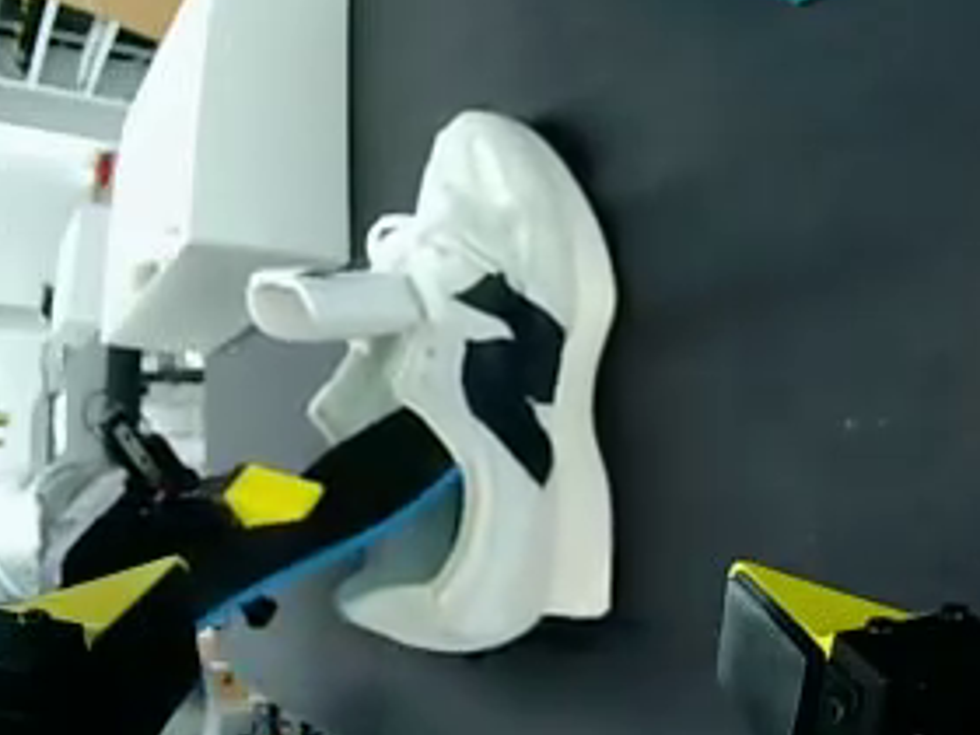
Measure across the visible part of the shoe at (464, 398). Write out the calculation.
Actual size: about 20.8 cm
Opposite edges: (410, 214), (531, 623)
Size in the image = sqrt((531 - 410)^2 + (623 - 214)^2) = 427 px
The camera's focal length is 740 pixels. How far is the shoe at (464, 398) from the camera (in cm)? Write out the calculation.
Distance = focal length * actual size / size in the image = 740 * 20.8 / 427 = 36.0 cm
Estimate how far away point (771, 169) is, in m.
0.303
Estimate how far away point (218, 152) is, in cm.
55.2
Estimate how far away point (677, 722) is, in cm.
30.2
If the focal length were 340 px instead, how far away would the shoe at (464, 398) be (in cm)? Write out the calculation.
Distance = focal length * actual size / size in the image = 340 * 20.8 / 427 = 16.6 cm
